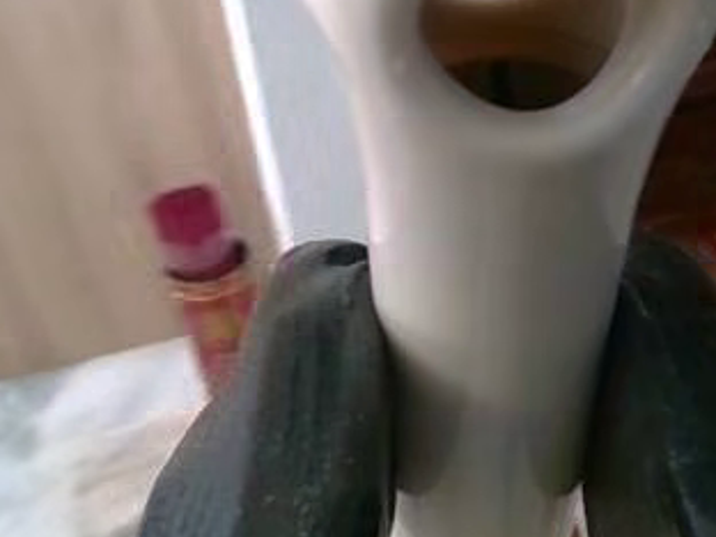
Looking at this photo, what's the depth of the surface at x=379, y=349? 3.0 in.
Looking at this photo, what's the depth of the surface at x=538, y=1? 2.5 in.
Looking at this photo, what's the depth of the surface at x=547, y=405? 3.1 in.
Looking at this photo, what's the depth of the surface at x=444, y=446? 3.3 in.
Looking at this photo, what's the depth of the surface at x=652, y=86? 2.6 in.
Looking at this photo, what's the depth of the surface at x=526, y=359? 2.9 in.
